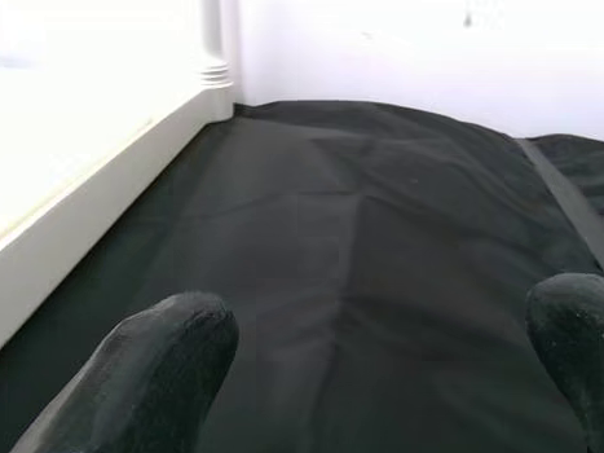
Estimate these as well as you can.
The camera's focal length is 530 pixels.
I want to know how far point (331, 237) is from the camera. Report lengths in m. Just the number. 0.278
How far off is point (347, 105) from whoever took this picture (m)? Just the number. 0.485
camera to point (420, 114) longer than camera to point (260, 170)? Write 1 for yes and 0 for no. 1
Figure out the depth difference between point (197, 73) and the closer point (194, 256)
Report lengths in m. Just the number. 0.253
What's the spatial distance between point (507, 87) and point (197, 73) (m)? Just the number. 0.307
